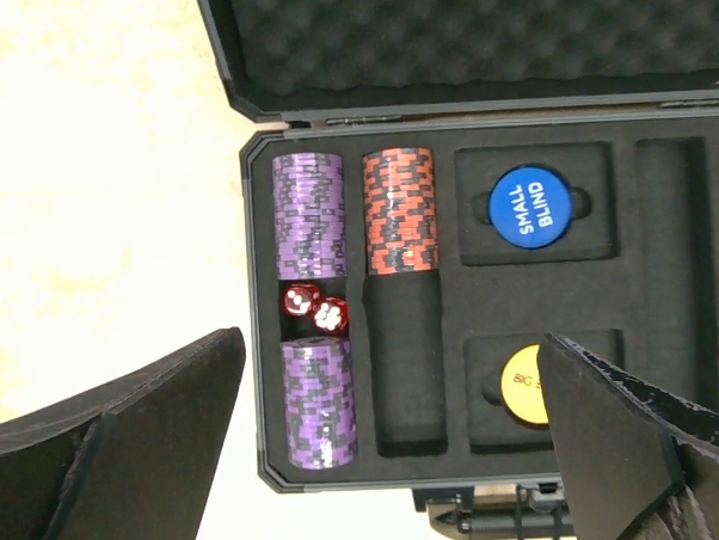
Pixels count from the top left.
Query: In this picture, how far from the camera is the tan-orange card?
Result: not in the image
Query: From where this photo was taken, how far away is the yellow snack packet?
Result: not in view
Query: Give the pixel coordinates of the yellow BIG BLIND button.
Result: [524, 385]
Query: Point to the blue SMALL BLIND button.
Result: [527, 209]
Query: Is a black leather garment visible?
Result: no
